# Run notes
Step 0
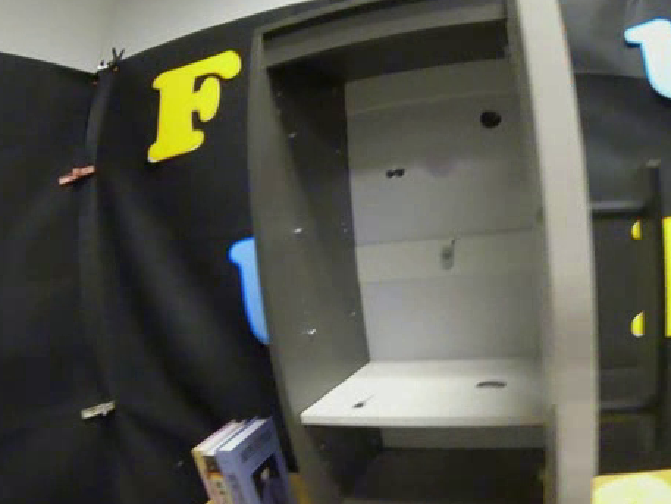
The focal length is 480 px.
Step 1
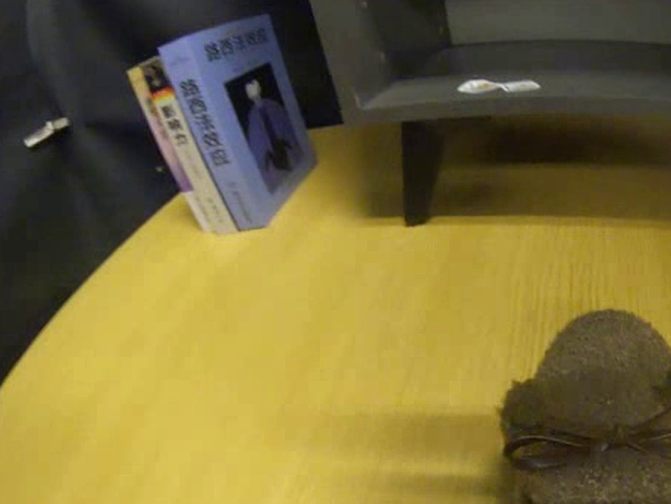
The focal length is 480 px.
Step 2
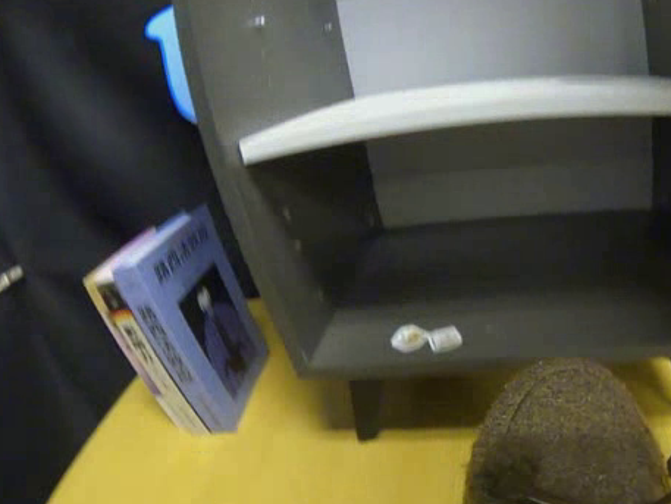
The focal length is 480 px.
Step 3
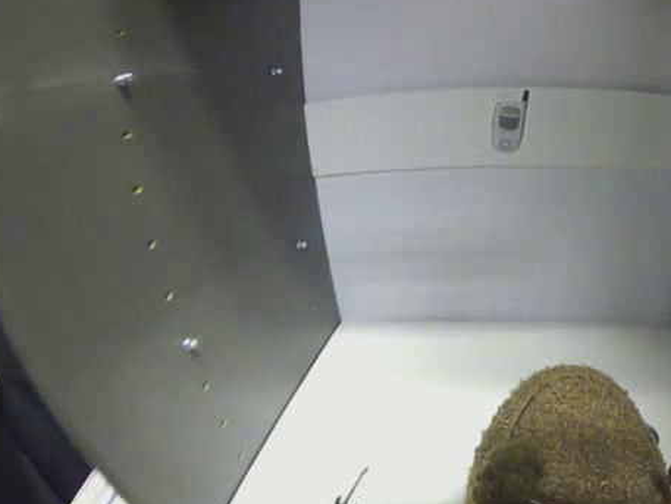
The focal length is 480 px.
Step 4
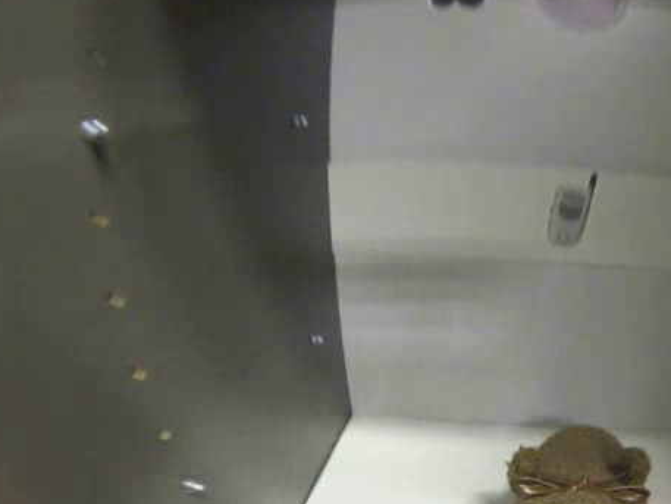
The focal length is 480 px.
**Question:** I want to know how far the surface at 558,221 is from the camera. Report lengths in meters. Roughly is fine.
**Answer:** 0.29

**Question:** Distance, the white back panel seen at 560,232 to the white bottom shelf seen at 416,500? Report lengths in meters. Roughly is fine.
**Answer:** 0.22

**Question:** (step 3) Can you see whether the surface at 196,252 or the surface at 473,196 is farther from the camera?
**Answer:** surface at 473,196

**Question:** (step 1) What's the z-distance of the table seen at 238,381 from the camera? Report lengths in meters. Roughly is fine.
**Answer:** 0.33

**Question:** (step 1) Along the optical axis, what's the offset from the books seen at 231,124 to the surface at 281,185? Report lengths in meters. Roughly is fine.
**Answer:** 0.09

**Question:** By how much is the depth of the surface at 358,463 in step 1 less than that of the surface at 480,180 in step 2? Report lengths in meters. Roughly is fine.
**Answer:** 0.34

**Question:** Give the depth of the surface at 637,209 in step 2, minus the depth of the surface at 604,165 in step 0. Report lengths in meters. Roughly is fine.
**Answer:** -0.41

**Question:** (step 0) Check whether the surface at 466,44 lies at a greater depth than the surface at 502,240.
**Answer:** No

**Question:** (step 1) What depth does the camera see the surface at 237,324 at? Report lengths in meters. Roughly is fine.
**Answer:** 0.39

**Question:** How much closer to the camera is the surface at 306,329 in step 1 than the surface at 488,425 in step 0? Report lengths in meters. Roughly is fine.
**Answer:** 0.15

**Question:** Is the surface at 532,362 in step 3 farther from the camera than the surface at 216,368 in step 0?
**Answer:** No

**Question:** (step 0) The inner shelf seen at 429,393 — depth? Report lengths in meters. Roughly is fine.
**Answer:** 0.63

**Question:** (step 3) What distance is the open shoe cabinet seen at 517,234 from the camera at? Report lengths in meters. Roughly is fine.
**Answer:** 0.37

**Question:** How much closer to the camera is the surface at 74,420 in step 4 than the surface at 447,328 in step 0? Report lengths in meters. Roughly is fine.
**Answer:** 0.67

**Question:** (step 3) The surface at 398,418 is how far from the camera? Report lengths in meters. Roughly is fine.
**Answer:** 0.30

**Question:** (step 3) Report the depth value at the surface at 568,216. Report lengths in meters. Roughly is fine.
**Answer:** 0.35

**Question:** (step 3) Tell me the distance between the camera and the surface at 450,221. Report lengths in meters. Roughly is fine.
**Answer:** 0.38

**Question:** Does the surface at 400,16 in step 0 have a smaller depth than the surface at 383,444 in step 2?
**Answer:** No

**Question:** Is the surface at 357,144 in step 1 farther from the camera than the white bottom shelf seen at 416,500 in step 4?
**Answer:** Yes

